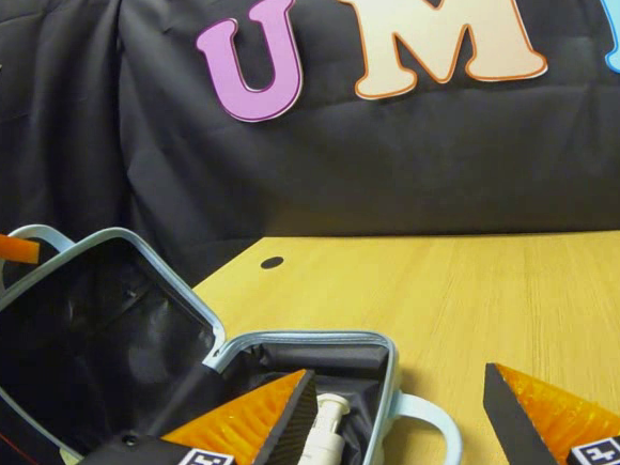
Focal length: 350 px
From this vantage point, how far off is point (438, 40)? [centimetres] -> 50.8 centimetres
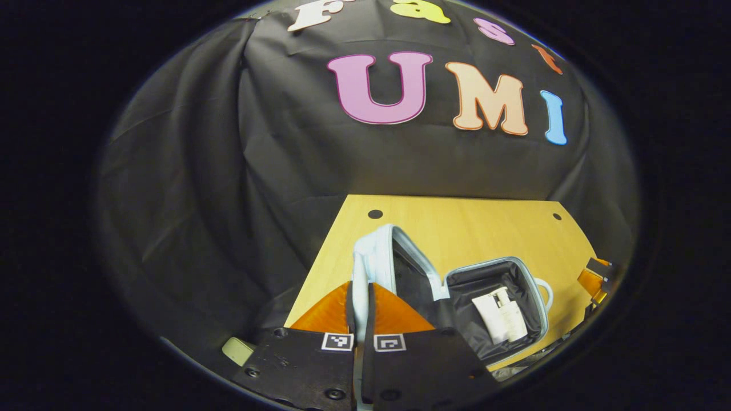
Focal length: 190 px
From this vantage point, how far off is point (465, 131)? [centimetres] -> 50.0 centimetres
